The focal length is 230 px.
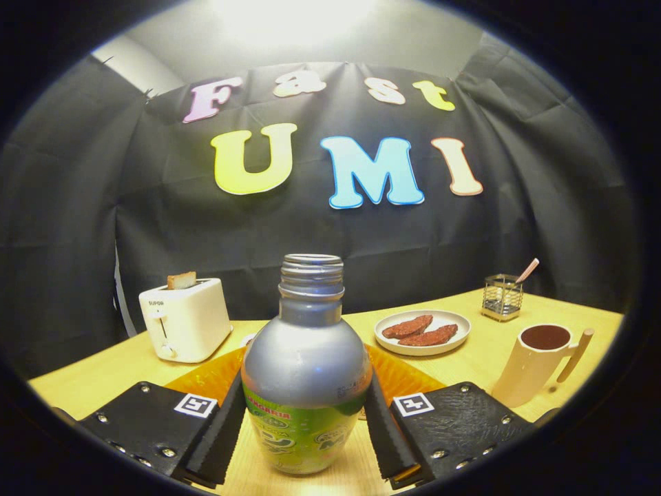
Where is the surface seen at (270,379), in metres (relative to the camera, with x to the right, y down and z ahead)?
(-0.024, 0.064, 0.078)

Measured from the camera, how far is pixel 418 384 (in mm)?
85

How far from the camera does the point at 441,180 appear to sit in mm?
721

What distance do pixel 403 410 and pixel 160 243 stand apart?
2.667 ft

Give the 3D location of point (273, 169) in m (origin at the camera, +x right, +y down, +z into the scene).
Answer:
(-0.174, -0.284, 0.654)

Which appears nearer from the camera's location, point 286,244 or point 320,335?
point 320,335

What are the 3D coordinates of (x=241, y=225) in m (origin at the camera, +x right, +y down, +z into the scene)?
(-0.266, -0.079, 0.639)

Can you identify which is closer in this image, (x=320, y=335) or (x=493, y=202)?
(x=320, y=335)

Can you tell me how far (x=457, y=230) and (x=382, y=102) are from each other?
2.129 feet

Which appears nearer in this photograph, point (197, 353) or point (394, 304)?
point (197, 353)

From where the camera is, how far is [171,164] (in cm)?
61.5

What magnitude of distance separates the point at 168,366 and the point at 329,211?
2.002 feet

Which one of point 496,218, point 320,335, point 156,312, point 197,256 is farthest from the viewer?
point 496,218

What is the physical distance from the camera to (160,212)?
60.6 centimetres

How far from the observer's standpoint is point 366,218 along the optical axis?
67.3 centimetres

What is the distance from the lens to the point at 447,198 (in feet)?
2.351

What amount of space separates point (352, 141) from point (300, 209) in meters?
0.328

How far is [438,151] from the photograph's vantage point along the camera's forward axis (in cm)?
73.2

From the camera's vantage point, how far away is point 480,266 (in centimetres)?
72.1

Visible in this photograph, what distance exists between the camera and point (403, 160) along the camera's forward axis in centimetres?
70.2

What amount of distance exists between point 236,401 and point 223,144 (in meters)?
0.823

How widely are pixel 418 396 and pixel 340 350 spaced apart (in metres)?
0.044

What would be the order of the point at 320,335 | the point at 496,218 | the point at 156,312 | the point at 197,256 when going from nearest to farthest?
1. the point at 320,335
2. the point at 156,312
3. the point at 197,256
4. the point at 496,218
